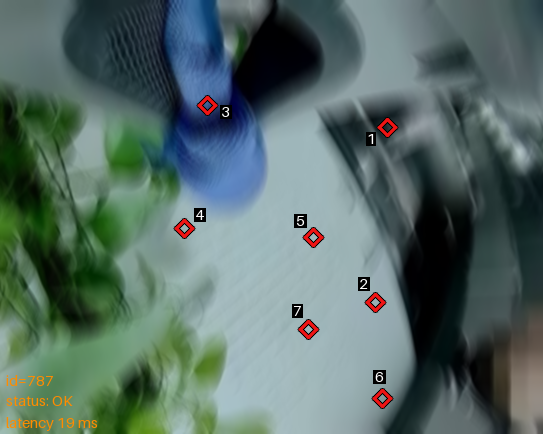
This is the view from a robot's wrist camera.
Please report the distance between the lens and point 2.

151 cm

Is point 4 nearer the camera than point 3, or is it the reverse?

point 3

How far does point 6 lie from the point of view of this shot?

143 cm

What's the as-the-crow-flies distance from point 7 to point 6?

117 cm

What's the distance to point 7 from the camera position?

110 cm

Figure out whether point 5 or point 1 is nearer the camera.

point 5

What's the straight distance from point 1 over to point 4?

306 cm

